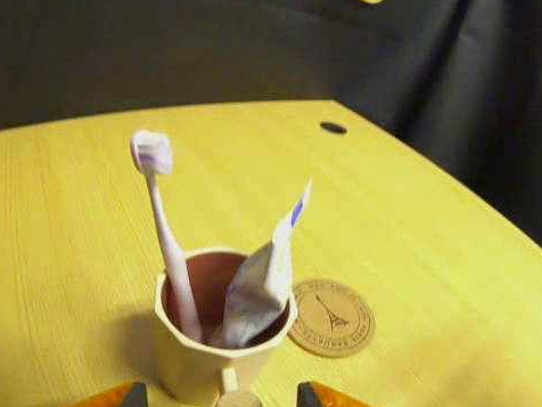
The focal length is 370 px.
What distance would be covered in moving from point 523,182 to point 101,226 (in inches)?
40.12

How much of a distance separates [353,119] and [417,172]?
0.215 meters

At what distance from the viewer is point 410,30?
27.84 inches

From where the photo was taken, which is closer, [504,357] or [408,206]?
[504,357]

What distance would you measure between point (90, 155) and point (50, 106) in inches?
4.54

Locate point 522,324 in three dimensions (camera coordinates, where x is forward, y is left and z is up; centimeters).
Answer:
(36.1, -32.8, -16.3)

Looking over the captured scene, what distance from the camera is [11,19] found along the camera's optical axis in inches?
11.65

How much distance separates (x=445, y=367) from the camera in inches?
11.38

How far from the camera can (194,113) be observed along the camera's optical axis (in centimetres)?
59.0

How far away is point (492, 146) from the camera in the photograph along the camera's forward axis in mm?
896

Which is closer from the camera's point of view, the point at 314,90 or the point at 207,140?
the point at 207,140

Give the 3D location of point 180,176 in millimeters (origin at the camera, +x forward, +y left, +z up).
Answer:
(439, 111, 39)

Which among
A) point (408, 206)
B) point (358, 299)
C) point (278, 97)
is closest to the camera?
point (358, 299)

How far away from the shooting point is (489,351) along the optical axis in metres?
0.316

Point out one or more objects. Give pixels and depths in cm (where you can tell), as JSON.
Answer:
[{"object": "coaster", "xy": [333, 317], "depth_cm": 31.4}, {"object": "cup", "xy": [210, 356], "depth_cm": 16.5}, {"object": "toothbrush", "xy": [159, 230]}]

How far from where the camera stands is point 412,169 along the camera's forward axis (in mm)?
627

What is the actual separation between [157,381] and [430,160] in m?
0.964

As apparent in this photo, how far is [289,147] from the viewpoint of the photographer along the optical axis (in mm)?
571
